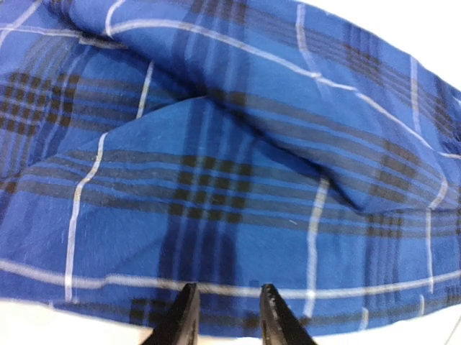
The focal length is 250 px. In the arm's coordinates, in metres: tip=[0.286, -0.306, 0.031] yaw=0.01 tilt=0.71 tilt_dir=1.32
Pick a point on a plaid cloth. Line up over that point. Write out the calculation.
Plaid cloth: pixel (233, 146)
Going straight down, the gripper lands at: (220, 285)
Error right in the picture ≈ 0.005 m
Error up in the picture ≈ 0.070 m
Picture right, in the arm's axes = (cos(yaw), sin(yaw)) = (cos(0.01), sin(0.01)) = (1.000, 0.010)
Picture up, in the arm's axes = (-sin(yaw), cos(yaw)) = (-0.010, 1.000)
Move = error right × picture right + error up × picture up = 0.005 × (1.000, 0.010) + 0.070 × (-0.010, 1.000) = (0.004, 0.070) m
Target = tip + move = (0.286, -0.306) + (0.004, 0.070) = (0.290, -0.236) m
Distance to move = √(0.004² + 0.070²) = 0.070 m
Already lined up (within 0.02 m)? 0.070 ≥ 0.02, so no
